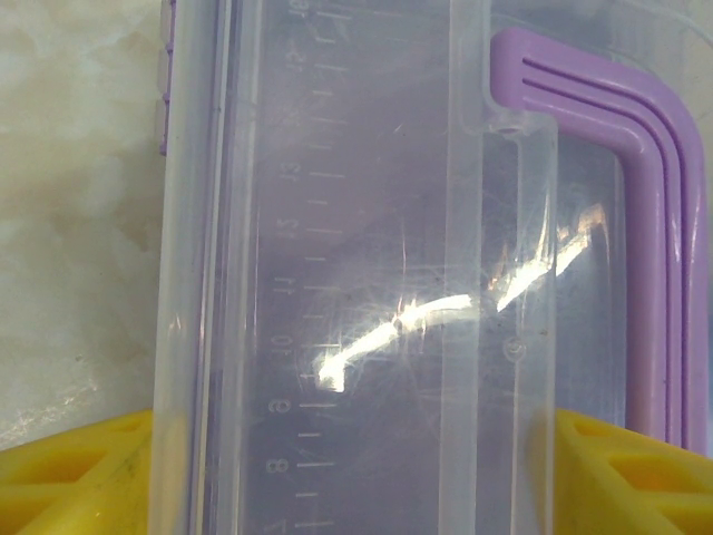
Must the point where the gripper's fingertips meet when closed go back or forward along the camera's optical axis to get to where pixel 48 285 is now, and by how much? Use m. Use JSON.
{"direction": "forward", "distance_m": 0.072}

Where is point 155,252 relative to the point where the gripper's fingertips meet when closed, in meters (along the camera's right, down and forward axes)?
(-0.081, -0.042, 0.086)

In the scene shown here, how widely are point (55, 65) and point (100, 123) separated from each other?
0.03 metres

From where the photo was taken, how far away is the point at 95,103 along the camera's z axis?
17.4 cm

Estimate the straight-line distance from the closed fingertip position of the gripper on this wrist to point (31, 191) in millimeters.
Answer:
155

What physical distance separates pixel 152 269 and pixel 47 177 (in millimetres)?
51

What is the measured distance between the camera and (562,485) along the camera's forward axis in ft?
0.20

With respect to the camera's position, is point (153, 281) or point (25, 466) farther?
point (153, 281)

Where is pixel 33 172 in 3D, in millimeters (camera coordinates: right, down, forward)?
(-120, -38, 166)

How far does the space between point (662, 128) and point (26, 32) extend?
8.44 inches

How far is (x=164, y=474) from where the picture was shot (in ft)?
0.22

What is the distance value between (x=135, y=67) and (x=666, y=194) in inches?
7.60

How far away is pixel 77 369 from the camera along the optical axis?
0.554 ft

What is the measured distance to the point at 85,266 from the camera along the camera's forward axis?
17.1 centimetres

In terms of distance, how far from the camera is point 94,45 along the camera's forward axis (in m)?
0.17

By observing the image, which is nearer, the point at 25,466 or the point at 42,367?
the point at 25,466

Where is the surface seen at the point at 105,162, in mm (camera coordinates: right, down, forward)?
(-98, -44, 175)

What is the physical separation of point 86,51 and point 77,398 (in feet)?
0.45

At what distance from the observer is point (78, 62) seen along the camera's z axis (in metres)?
0.17

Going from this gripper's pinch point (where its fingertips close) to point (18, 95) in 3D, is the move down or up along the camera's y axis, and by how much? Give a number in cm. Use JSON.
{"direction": "up", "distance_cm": 10.1}

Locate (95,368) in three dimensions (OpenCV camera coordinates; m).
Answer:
(-0.100, 0.038, 0.171)

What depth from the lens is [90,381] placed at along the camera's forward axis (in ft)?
0.56

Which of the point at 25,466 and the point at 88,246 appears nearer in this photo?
the point at 25,466

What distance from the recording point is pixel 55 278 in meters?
0.17
